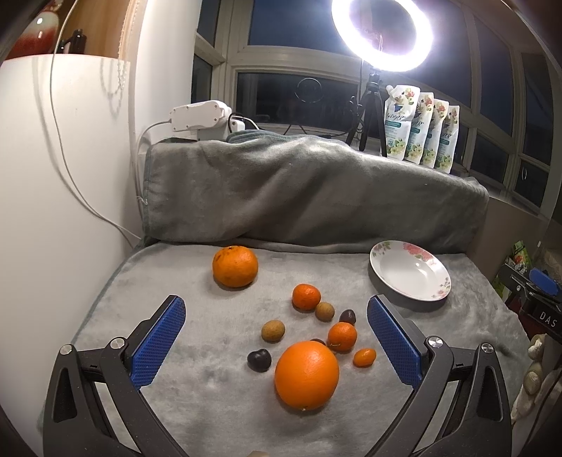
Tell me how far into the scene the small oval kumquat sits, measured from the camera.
Measured from the camera, the small oval kumquat is 8 inches away.
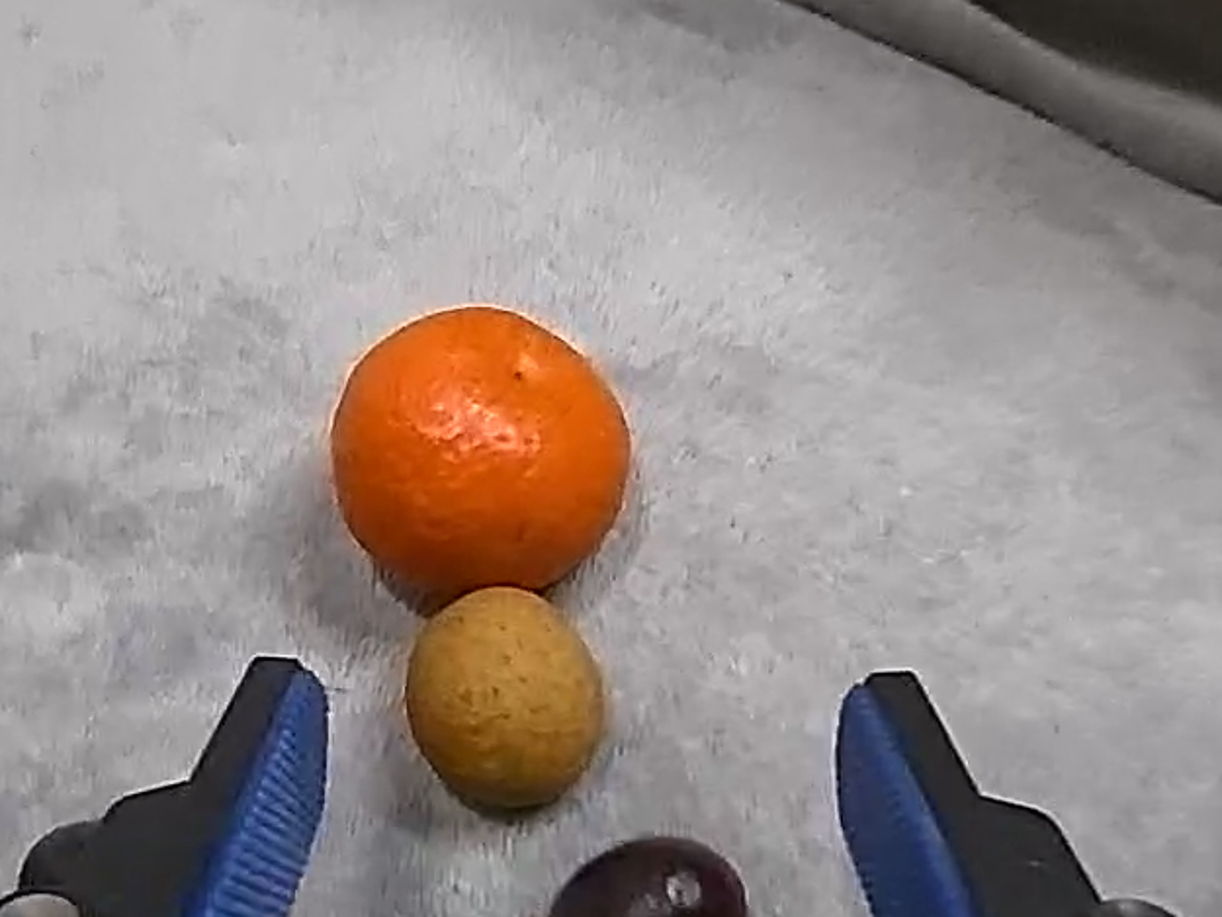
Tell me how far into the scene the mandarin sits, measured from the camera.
Measured from the camera, the mandarin is 6 inches away.
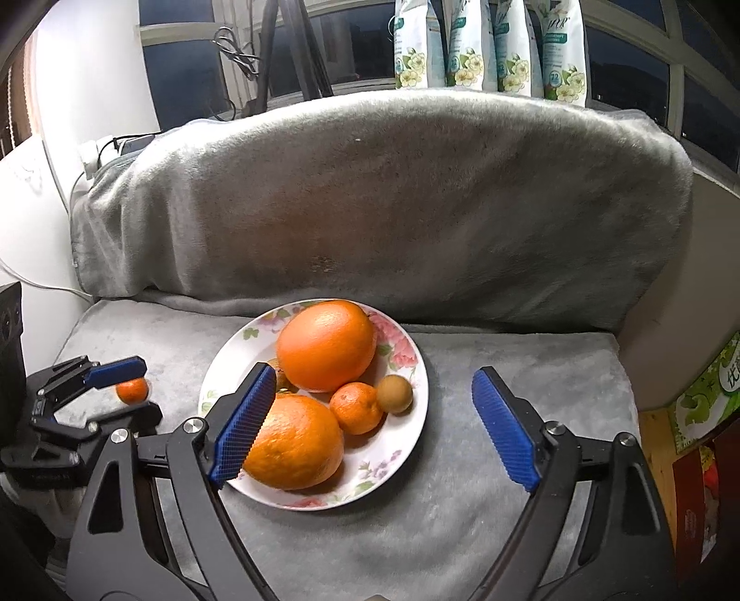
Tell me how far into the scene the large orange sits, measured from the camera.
Measured from the camera, the large orange is 7 inches away.
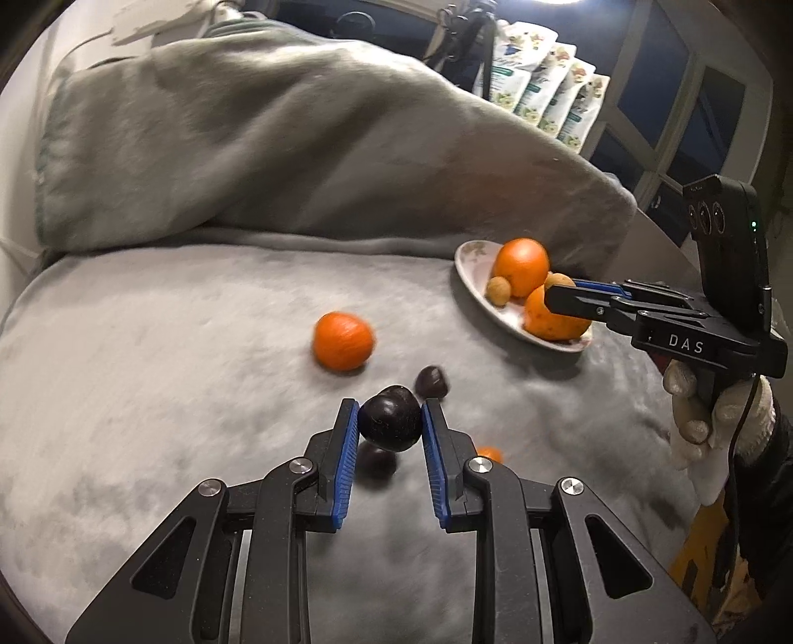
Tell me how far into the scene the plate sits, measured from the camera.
Measured from the camera, the plate is 13 inches away.
